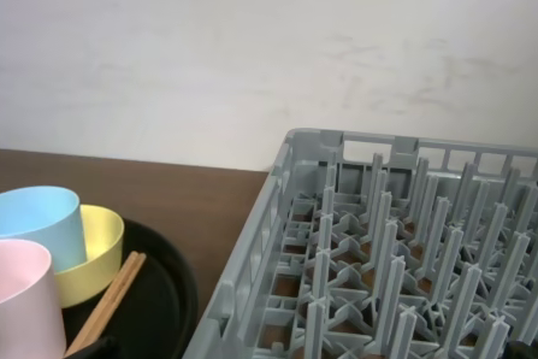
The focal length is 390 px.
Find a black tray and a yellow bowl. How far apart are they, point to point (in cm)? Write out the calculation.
Black tray: pixel (152, 324), depth ≈ 32.9 cm
Yellow bowl: pixel (86, 278), depth ≈ 33.4 cm
Difference across the image ≈ 7.0 cm
Depth difference = 33.4 - 32.9 = 0.5 cm
Straight-line distance = √(difference across the image² + depth difference²) = √(7.0² + 0.5²) = 7.0 cm
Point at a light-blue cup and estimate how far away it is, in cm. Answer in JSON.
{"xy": [31, 212], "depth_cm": 33.9}
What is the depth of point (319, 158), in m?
0.512
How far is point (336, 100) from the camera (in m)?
0.577
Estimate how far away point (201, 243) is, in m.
0.450
